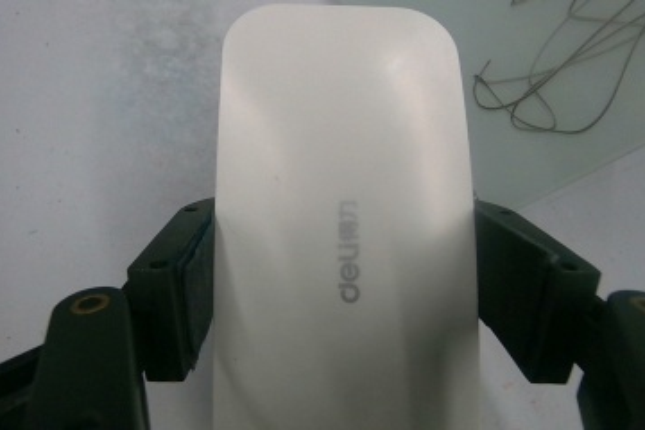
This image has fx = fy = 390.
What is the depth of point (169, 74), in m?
0.198
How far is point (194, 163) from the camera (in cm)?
18.3
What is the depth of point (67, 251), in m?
0.157
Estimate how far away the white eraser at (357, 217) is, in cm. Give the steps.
True span ≈ 5.9 cm
Opposite edges: (217, 217), (472, 217)
Span in pixels = 472 - 217 = 255 px
Depth = focal length · true span / span in pixels = 390 · 5.9 / 255 = 9.0 cm
